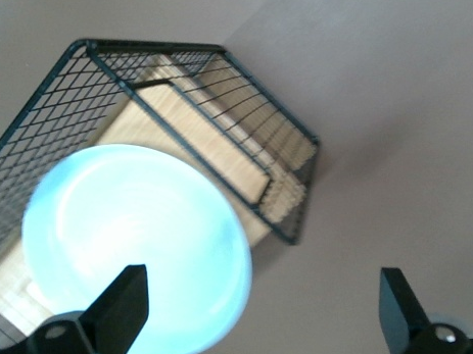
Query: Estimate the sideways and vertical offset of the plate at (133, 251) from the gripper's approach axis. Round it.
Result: left by 11 centimetres and down by 5 centimetres
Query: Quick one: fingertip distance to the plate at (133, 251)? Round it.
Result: about 18 centimetres
